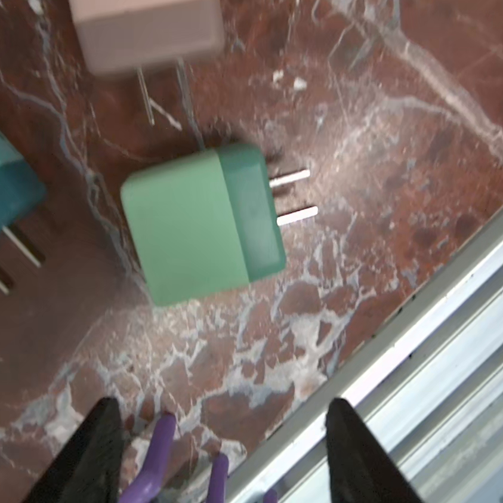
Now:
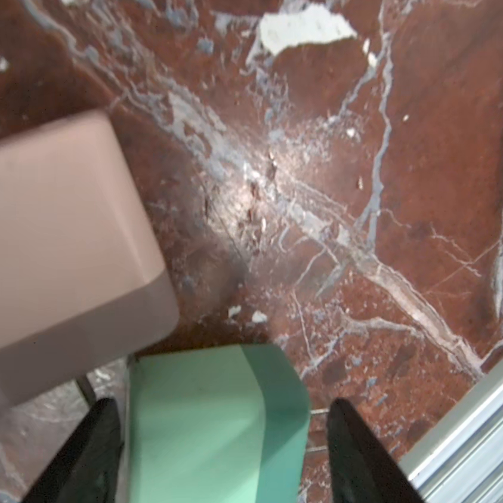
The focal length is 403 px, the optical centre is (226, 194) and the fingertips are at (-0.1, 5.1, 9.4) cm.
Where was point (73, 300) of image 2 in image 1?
out of view
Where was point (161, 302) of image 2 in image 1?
[210, 15]
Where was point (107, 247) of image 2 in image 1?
out of view
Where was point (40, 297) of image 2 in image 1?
out of view
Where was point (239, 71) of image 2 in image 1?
out of view
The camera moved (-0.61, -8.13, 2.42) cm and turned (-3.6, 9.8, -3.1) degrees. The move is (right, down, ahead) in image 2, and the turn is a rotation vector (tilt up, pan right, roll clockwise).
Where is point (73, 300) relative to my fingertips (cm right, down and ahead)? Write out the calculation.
Match in image 1: out of view, so can't triangulate
Estimated depth ≈ 7.8 cm
Right of the camera ≈ -3.0 cm
Down from the camera ≈ 1.9 cm
From the fingertips = (right, down, depth) − fingertips = (-3.0, 1.9, 7.8) − (-0.1, 5.1, 9.4) = (-2.9, -3.2, -1.6) cm
Would closing now pinch that exact spot? no
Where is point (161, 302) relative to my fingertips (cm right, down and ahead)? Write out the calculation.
Match in image 1: (210, 15)
Lens distortion: small
Without the rotation = (210, 15) rotated by (3.6, -9.8, 3.1) degrees = (149, -23)
Shift in y = -23 − 302 = -325 px
Pixels from centre = -23 − 194 = -217 px
Depth = (focal length × move down − pixels from centre × move ahead) / shift = (403 × (-8.13) − (-217) × 2.42) / (-325) = (-3276.39 − (-525.14)) / (-325) = -2751.25 / (-325) = 8.5 cm
Right of the camera ≈ -1.4 cm
Down from the camera ≈ 2.1 cm
From the fingertips = (right, down, depth) − fingertips = (-1.4, 2.1, 8.5) − (-0.1, 5.1, 9.4) = (-1.3, -3.0, -0.9) cm
Would closing now pinch that exact spot? no
